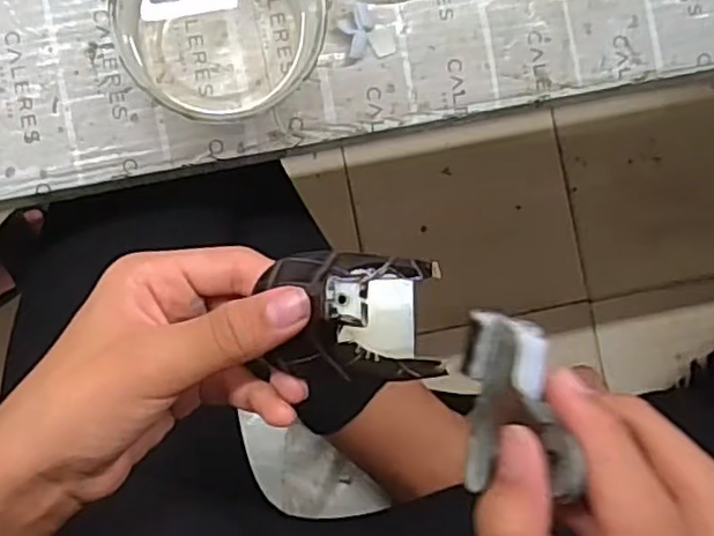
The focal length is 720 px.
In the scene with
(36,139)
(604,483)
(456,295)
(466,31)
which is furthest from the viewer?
(456,295)

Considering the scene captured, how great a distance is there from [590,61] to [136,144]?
0.30 meters

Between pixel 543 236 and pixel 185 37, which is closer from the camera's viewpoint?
pixel 185 37

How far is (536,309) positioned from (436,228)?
0.24 m

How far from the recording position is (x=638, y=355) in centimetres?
146.2

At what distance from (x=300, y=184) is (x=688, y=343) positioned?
797 mm

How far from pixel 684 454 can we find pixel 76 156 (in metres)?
0.36

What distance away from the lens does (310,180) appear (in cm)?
131.6

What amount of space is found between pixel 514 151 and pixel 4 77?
1.10 m

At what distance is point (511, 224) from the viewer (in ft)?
4.58

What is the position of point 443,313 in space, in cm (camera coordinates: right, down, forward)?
(15.4, 8.1, 140.2)

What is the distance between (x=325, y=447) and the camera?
636 mm

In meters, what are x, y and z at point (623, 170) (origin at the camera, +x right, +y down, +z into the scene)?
(0.496, -0.191, 1.446)

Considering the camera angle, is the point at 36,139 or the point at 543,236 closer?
the point at 36,139

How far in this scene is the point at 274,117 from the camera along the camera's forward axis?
0.45m

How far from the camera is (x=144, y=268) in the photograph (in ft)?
0.92

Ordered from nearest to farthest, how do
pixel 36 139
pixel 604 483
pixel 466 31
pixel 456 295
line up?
pixel 604 483 → pixel 36 139 → pixel 466 31 → pixel 456 295

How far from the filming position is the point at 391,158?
4.387 ft

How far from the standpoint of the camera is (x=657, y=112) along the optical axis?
146.3cm

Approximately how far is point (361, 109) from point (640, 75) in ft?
0.63

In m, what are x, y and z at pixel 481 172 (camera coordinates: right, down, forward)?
(0.223, -0.181, 1.377)

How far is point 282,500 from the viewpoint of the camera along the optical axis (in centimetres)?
63.2

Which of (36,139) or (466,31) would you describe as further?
(466,31)
